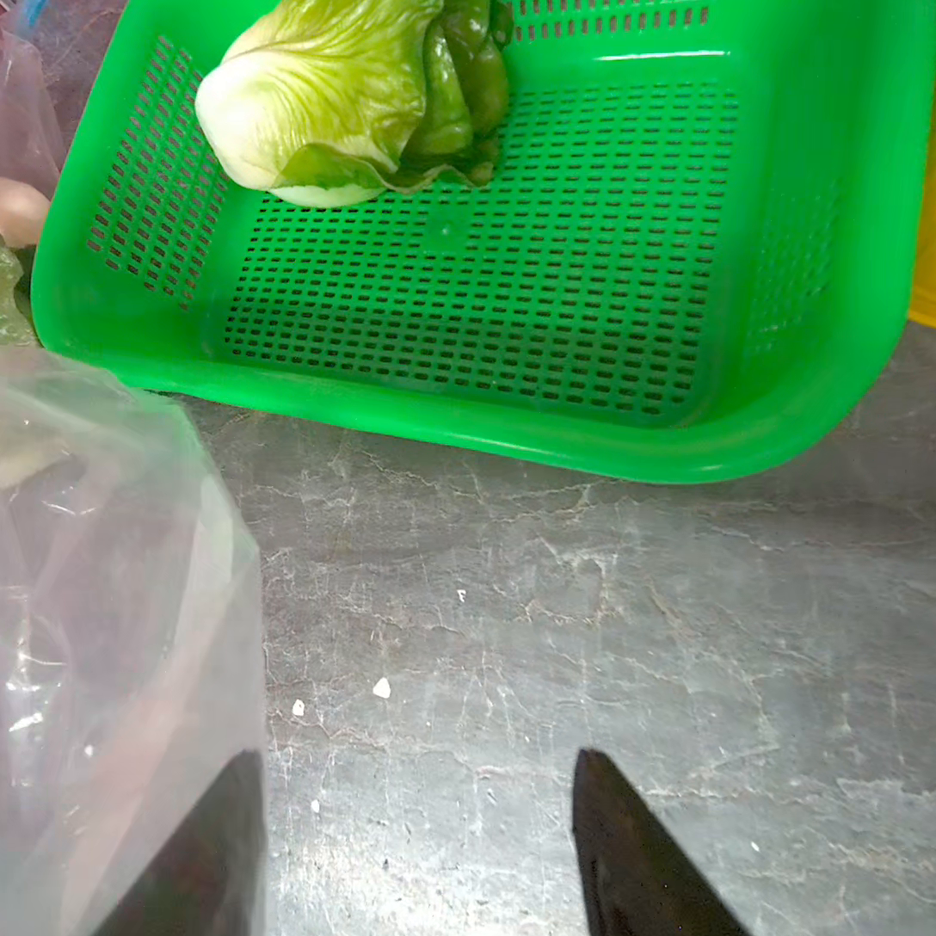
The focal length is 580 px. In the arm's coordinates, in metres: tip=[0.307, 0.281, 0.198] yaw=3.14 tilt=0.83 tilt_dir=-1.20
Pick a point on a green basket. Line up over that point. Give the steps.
Green basket: pixel (640, 313)
Spot straight below the gripper: (565, 703)
Error right in the image ≈ 0.049 m
Error up in the image ≈ 0.169 m
Image right, in the arm's axes = (cos(yaw), sin(yaw)) = (cos(3.14), sin(3.14)) = (-1.000, 0.002)
Image up, in the arm's axes = (-sin(yaw), cos(yaw)) = (-0.002, -1.000)
Move = error right × image right + error up × image up = 0.049 × (-1.000, 0.002) + 0.169 × (-0.002, -1.000) = (-0.049, -0.169) m
New position = tip + move = (0.307, 0.281) + (-0.049, -0.169) = (0.258, 0.112) m
Length of the move = √((-0.049)² + (-0.169)²) = 0.176 m
Lined up to begin with (within 0.02 m)? 0.176 ≥ 0.02, so no
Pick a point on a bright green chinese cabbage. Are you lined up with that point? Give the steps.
Bright green chinese cabbage: pixel (354, 98)
Spot straight below the gripper: (565, 703)
Error right in the image ≈ -0.065 m
Error up in the image ≈ 0.249 m
Image right, in the arm's axes = (cos(yaw), sin(yaw)) = (cos(3.14), sin(3.14)) = (-1.000, 0.002)
Image up, in the arm's axes = (-sin(yaw), cos(yaw)) = (-0.002, -1.000)
Move = error right × image right + error up × image up = -0.065 × (-1.000, 0.002) + 0.249 × (-0.002, -1.000) = (0.065, -0.249) m
New position = tip + move = (0.307, 0.281) + (0.065, -0.249) = (0.372, 0.032) m
Length of the move = √(0.065² + (-0.249)²) = 0.257 m
Lined up (within 0.02 m)? 0.257 ≥ 0.02, so no
